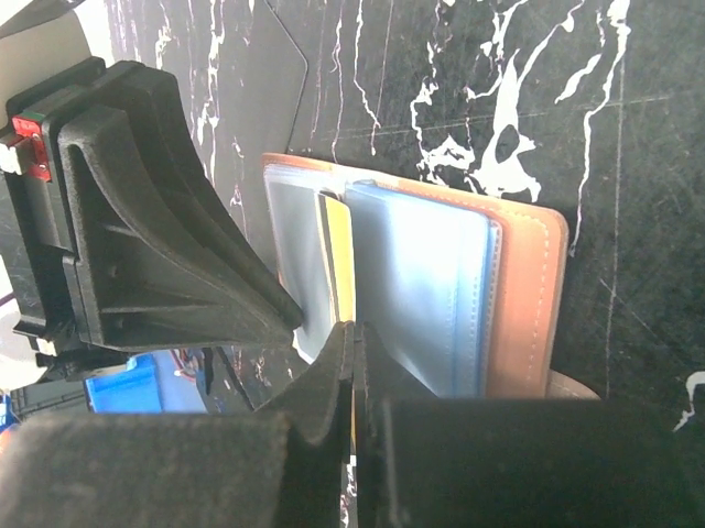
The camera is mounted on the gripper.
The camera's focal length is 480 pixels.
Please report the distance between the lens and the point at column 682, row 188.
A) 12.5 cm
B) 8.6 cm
B
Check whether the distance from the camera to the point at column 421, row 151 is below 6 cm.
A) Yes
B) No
B
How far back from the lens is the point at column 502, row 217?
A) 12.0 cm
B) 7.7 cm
A
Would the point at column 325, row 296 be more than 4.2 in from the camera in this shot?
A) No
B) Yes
B
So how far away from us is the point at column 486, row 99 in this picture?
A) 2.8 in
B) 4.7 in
B
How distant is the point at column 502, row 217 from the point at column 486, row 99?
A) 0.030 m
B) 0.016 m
A
